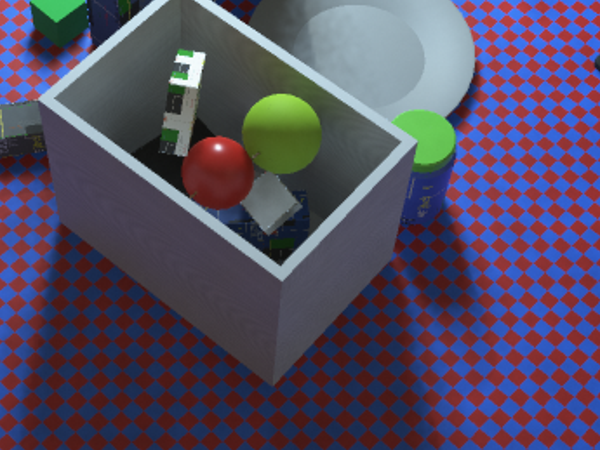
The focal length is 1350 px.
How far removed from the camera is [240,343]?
4.425 feet

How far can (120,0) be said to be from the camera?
1.474 m

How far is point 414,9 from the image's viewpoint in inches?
64.27

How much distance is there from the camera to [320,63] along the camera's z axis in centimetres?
158.9

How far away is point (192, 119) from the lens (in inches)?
50.44

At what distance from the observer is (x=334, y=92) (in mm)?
1297

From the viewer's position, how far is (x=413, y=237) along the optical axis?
4.841 ft

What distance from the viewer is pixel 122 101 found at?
1.392 meters
